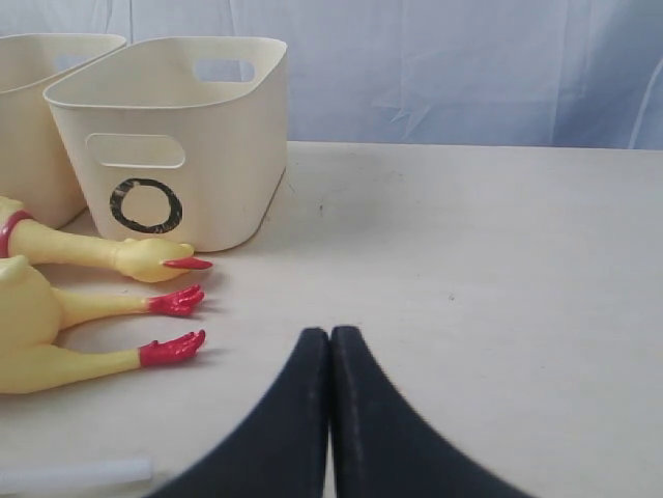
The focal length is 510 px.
Input: In gripper-forward terms, how far away is the chicken near (37, 310) from the tips?
Output: 20.8 centimeters.
Input: Along the gripper's pointing direction, how far is the fingertip plane from the white tube near (52, 479)?
Output: 11.3 centimeters.
Input: What lateral offset separates the chicken near (37, 310) from the gripper's fingertips?
Output: Left: 19.5 centimeters.
Input: Which way must you shift to be aligned with the white tube near (52, 479): left or right?
Output: Left.
Input: Vertical misalignment, gripper frame, to the white tube near (52, 479): how much and which way?
Output: Down: 15.3 centimeters.
